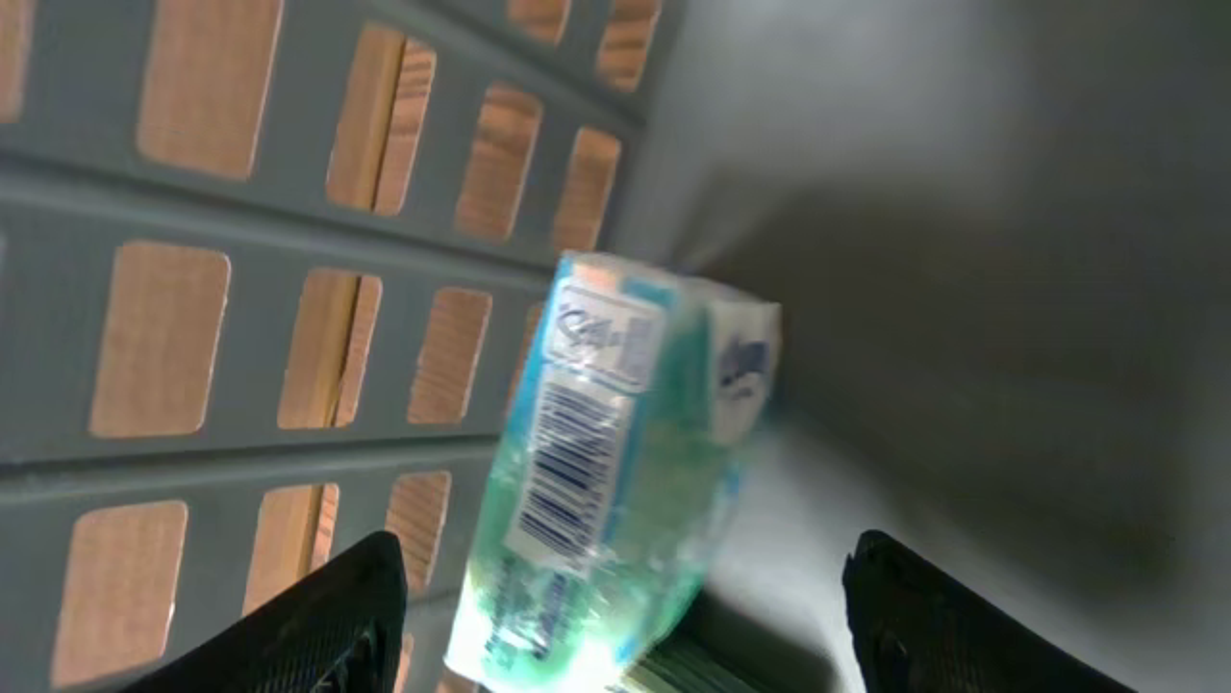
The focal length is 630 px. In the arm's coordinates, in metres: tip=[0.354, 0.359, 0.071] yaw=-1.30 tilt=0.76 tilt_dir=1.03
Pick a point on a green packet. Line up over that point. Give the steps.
Green packet: pixel (647, 376)
Where the gripper would land: (630, 560)
Offset right in the image ≈ 0.007 m
Offset up in the image ≈ 0.029 m
Image right, in the arm's axes = (cos(yaw), sin(yaw)) = (cos(-1.30), sin(-1.30)) = (0.267, -0.964)
Image up, in the arm's axes = (-sin(yaw), cos(yaw)) = (0.964, 0.267)
Move = offset right * image right + offset up * image up = 0.007 * (0.267, -0.964) + 0.029 * (0.964, 0.267) = (0.030, 0.001) m
Target = tip + move = (0.354, 0.359) + (0.030, 0.001) = (0.384, 0.360) m
Distance to move = sqrt(0.030^2 + 0.001^2) = 0.030 m
Lined up before moving (within 0.02 m)? 0.030 >= 0.02, so no
